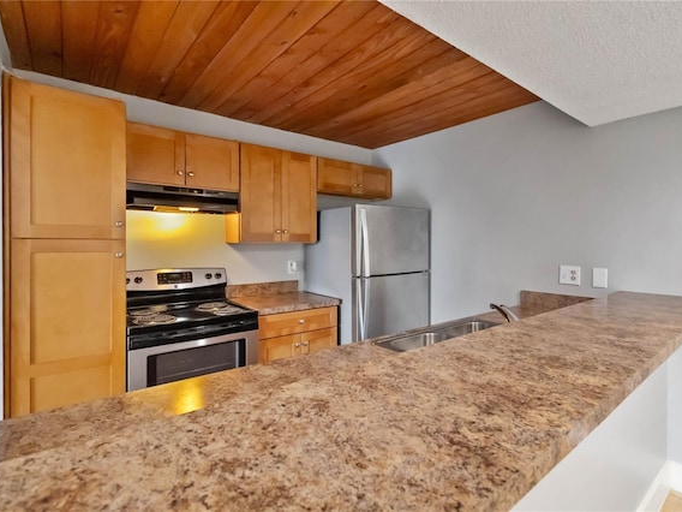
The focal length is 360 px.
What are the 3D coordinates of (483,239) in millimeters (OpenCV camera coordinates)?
(1053, -120, 2666)

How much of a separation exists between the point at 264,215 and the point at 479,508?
2.44m

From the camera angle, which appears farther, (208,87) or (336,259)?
(336,259)

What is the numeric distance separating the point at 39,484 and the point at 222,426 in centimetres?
20

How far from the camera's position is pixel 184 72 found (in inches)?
80.1

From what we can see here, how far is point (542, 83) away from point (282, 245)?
7.09 feet

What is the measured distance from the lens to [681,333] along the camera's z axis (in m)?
1.12

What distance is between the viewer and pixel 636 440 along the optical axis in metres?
1.47

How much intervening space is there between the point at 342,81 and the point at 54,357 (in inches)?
80.1

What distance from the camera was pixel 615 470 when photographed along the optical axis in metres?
1.27

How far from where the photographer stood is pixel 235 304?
2604 mm

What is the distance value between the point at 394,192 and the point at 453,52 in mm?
1669

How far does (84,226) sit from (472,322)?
2021 mm

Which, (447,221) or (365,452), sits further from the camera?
(447,221)

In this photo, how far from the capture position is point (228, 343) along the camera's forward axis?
2.24 m

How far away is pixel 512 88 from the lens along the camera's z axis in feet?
7.03

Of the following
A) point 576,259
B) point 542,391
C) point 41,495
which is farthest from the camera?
point 576,259

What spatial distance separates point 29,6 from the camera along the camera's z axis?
4.92ft

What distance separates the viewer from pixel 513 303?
248cm

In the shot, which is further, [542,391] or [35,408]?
[35,408]

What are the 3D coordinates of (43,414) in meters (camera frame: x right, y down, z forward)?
(-0.68, 0.36, 0.84)

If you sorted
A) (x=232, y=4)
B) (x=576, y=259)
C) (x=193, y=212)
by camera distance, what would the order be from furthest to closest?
(x=193, y=212), (x=576, y=259), (x=232, y=4)

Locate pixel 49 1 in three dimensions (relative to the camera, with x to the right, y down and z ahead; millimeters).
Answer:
(-1155, -1008, 1468)
